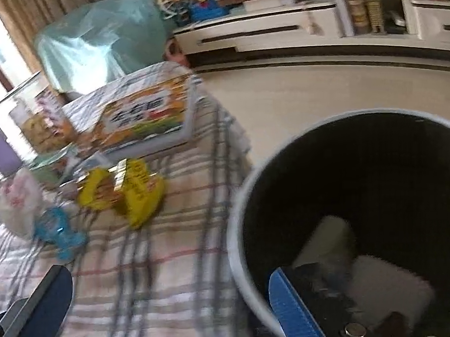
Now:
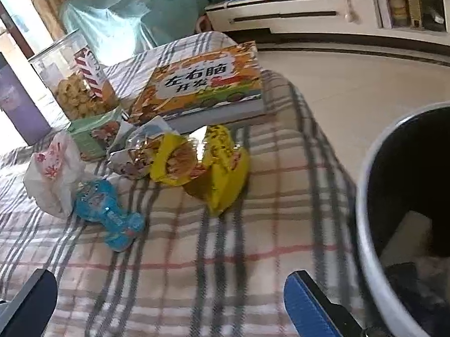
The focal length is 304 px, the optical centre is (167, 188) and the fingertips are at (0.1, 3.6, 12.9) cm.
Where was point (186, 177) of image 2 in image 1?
[109, 202]
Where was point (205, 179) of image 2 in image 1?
[123, 202]
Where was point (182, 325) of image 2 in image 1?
[107, 316]
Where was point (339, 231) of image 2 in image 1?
[221, 237]
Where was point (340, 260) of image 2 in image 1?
[218, 260]
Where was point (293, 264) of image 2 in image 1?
[184, 264]
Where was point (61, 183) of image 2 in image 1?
[24, 211]
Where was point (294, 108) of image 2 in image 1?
[214, 134]
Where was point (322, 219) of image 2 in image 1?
[210, 229]
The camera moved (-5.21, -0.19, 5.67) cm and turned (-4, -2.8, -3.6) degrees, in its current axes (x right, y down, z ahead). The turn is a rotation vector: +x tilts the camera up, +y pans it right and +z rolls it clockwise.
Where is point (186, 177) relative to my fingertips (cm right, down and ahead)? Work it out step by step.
Match in image 1: (109, 202)
Lens distortion: small
Without the rotation = (109, 202) rotated by (4, 2.8, 3.6) degrees = (124, 178)
Parallax in x = 124 - 186 = -62 px
Pixels from centre = 124 - 167 = -43 px
Depth = (focal length * move right - pixels from centre * move ahead) / parallax = (304 * (-5.21) - (-43) * 5.67) / (-62) = (-1583.84 - (-243.81)) / (-62) = -1340.03 / (-62) = 21.6 cm
Right of the camera = (x - centre x) * depth / focal length = (186 - 167) * 21.6 / 304 = 1.4 cm
Down from the camera = (y - centre y) * depth / focal length = (177 - 188) * 21.6 / 304 = -0.8 cm
Offset = (right, down, depth) - fingertips = (1.4, -0.8, 21.6) - (0.1, 3.6, 12.9) = (1.3, -4.4, 8.7) cm
Is that point where the fingertips would close? no
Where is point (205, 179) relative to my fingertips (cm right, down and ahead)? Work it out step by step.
Match in image 1: (123, 202)
Lens distortion: small
Without the rotation = (123, 202) rotated by (4, 2.8, 3.6) degrees = (138, 178)
Parallax in x = 138 - 205 = -67 px
Pixels from centre = 138 - 167 = -29 px
Depth = (focal length * move right - pixels from centre * move ahead) / parallax = (304 * (-5.21) - (-29) * 5.67) / (-67) = (-1583.84 - (-164.43)) / (-67) = -1419.41 / (-67) = 21.2 cm
Right of the camera = (x - centre x) * depth / focal length = (205 - 167) * 21.2 / 304 = 2.6 cm
Down from the camera = (y - centre y) * depth / focal length = (179 - 188) * 21.2 / 304 = -0.6 cm
Offset = (right, down, depth) - fingertips = (2.6, -0.6, 21.2) - (0.1, 3.6, 12.9) = (2.5, -4.2, 8.3) cm
Is that point where the fingertips would close? no
